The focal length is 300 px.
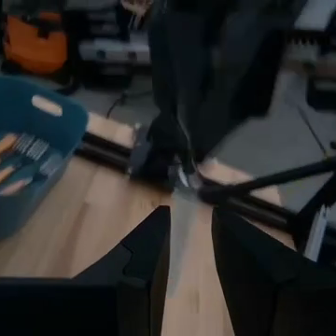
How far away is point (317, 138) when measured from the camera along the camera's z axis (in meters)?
3.518

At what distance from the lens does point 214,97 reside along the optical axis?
5.41 inches

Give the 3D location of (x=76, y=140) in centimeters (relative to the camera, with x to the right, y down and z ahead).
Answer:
(-17.0, -5.1, 55.9)

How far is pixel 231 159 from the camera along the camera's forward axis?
2435 mm

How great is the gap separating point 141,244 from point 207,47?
4.57 inches

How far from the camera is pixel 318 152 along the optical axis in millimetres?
3301

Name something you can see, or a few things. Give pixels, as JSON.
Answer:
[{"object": "pale handle", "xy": [186, 224]}]

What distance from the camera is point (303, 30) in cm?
16.0

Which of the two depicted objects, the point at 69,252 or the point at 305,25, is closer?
the point at 305,25

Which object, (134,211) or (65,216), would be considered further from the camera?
(134,211)

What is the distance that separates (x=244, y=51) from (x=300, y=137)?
3603 mm

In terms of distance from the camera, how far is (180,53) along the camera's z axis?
5.98 inches

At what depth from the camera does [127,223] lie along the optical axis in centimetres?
54.9

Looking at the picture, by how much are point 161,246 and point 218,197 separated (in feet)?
2.014

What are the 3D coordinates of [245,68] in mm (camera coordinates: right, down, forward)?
(38, -49, 148)

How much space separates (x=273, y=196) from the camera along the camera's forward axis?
0.789 meters

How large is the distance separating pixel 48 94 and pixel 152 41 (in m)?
0.460

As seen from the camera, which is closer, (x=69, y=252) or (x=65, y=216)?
(x=69, y=252)
